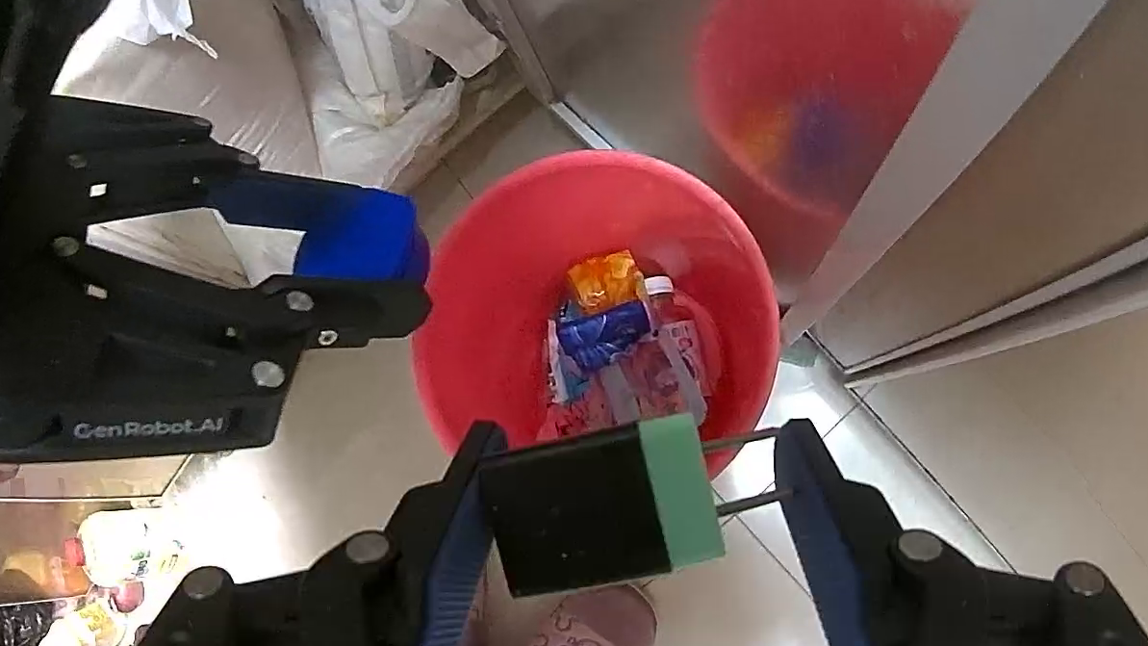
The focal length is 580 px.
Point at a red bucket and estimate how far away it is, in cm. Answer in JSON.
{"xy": [497, 270], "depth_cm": 38.2}
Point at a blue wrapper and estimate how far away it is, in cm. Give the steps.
Position in the image: (593, 339)
Opposite edges: (563, 350), (651, 326)
Size in pixels = √((651 − 563)² + (350 − 326)²) = 91 px
Physical size ≈ 7.2 cm
Depth = focal length × physical size / size in pixels = 580 × 7.2 / 91 = 45.9 cm
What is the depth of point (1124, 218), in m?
0.096
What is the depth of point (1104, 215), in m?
0.102
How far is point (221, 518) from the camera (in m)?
0.543
